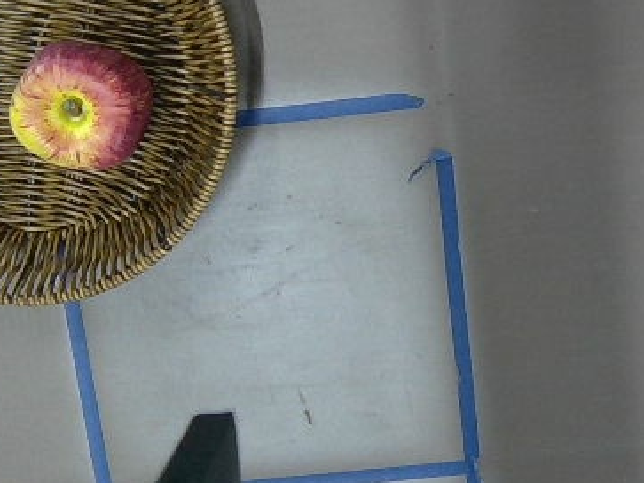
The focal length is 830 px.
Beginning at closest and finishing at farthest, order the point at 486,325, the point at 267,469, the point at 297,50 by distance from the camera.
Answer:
the point at 297,50 → the point at 486,325 → the point at 267,469

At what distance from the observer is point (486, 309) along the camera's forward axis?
19.93 inches

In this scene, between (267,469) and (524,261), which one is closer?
(524,261)

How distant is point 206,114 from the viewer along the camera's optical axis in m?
0.473

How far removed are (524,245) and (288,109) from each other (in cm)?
16.3

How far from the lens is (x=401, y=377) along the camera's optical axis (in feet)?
1.716

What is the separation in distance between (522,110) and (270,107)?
14.8cm

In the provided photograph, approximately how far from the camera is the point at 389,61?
1.555 ft

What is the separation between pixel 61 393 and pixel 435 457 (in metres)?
0.238

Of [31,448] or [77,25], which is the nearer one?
[77,25]

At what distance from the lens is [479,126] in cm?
47.8

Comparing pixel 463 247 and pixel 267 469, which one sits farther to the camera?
pixel 267 469

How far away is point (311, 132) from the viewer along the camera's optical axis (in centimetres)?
49.0

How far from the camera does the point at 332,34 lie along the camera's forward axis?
473 millimetres

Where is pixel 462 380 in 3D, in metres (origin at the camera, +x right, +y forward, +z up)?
(0.087, 0.520, -0.087)

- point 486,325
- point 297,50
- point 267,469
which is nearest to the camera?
point 297,50

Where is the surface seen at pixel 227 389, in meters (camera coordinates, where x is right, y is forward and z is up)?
(-0.058, 0.537, -0.092)

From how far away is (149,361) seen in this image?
538 mm

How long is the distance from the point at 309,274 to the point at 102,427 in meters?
0.166

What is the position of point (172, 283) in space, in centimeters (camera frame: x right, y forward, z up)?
(-9.0, 52.4, -2.5)

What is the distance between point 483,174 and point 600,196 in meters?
0.071

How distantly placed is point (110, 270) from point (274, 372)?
0.389ft

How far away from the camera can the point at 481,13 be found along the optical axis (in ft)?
1.511
